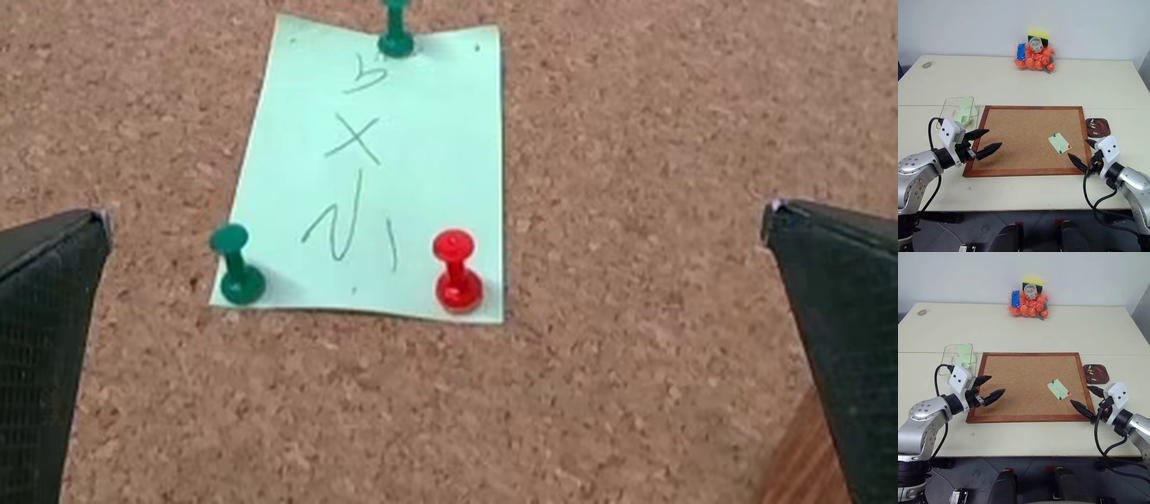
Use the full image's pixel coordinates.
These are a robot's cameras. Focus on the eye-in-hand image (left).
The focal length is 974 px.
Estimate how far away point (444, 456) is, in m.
0.143
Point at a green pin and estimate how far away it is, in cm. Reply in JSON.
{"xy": [397, 33], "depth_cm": 20.9}
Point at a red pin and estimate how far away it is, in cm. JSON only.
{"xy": [456, 271], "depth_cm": 16.3}
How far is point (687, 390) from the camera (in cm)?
14.9
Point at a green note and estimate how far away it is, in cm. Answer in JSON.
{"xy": [368, 165], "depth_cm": 18.6}
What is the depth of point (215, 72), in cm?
21.0
